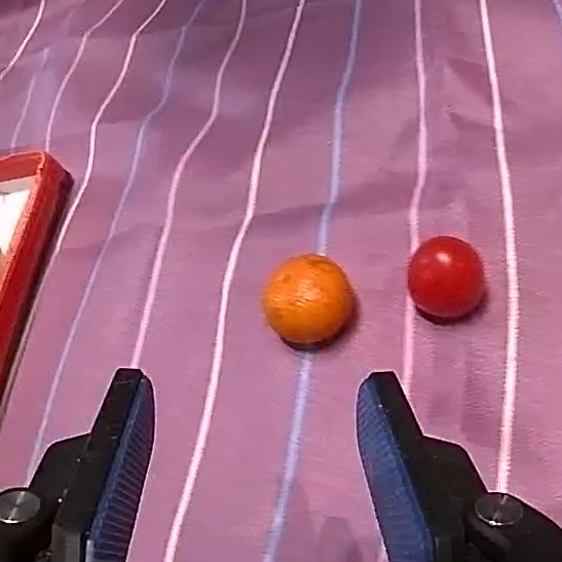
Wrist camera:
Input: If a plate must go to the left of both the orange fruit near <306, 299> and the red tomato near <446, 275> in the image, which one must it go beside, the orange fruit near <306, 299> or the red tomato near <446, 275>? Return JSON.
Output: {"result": "the orange fruit"}
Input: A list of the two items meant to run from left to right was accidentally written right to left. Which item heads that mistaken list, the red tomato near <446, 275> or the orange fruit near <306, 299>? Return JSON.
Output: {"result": "the red tomato"}
